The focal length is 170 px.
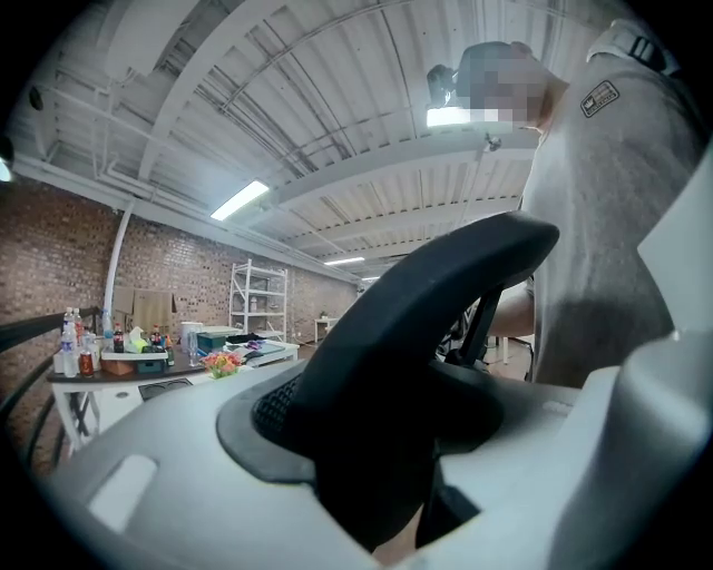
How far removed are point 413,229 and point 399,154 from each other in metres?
2.546

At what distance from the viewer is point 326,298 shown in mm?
5689

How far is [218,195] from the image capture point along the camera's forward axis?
2242 millimetres

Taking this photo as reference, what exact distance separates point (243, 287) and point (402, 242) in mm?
4176

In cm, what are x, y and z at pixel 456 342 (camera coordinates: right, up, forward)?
(20.7, -12.9, 31.1)

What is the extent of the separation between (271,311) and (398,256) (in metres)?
3.654

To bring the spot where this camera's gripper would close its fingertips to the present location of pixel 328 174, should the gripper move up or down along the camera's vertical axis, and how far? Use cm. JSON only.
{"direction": "up", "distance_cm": 148.2}

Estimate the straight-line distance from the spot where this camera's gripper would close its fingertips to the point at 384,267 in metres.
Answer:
4.701

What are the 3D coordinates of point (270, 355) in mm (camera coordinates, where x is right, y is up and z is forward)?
(-712, -613, 1222)

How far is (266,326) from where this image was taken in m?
3.663

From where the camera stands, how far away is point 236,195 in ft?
5.295

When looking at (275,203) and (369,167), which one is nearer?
(369,167)

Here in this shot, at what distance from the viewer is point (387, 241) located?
461.5 centimetres

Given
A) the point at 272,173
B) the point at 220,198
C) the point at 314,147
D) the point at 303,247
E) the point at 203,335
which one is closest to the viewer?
the point at 203,335

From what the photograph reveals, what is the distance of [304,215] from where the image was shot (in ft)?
10.754

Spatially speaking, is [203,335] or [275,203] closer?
[203,335]

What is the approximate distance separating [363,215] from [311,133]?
203.0 centimetres

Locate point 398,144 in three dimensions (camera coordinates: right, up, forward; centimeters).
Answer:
(48.7, 162.9, 164.3)

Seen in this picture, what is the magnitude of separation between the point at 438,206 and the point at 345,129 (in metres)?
2.291

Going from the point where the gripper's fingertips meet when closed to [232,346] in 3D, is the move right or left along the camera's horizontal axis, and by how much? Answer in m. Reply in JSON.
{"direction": "left", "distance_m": 1.142}

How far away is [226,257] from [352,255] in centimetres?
331.2

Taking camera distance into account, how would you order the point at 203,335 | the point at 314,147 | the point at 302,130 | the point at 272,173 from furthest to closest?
the point at 272,173 > the point at 314,147 > the point at 302,130 > the point at 203,335

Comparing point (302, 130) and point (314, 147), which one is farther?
point (314, 147)

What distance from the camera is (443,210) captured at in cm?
294.5

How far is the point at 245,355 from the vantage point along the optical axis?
106.2 centimetres

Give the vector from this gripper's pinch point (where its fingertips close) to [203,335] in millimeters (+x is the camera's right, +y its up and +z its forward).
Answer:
(-1238, -385, 922)

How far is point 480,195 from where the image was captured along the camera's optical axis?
8.238 ft
